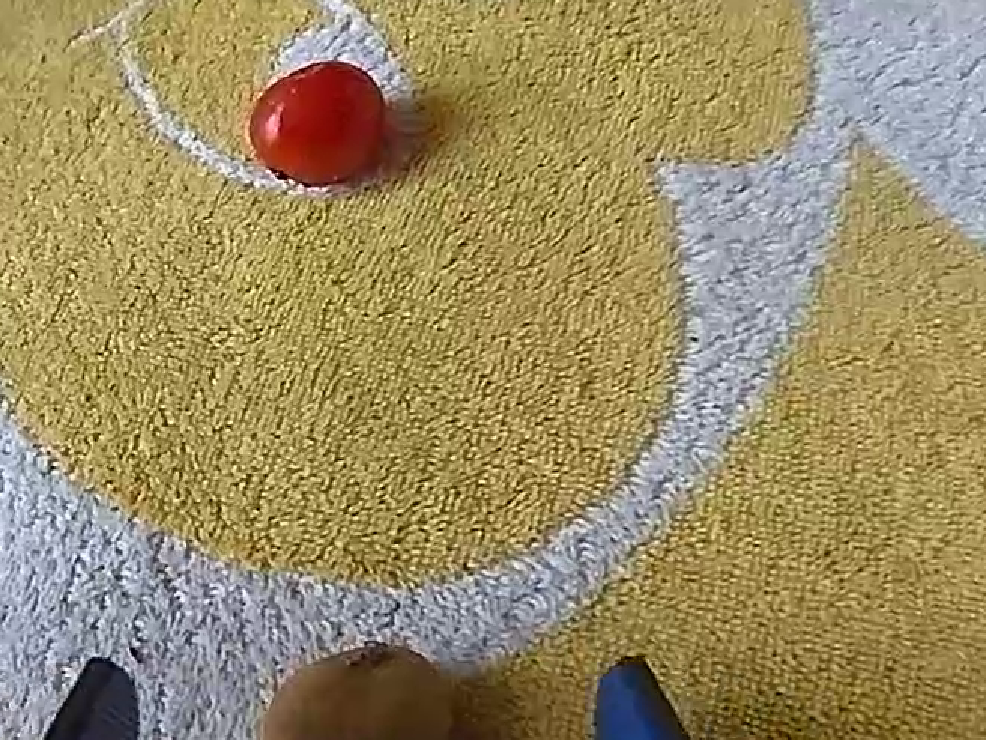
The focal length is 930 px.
the small red tomato at (313,121) width estimate = 2.9 centimetres
line length the brownish-green fruit at (355,731) to the small red tomato at (313,121) = 12.3 centimetres
the small red tomato at (313,121) depth (from camera) = 18.5 centimetres
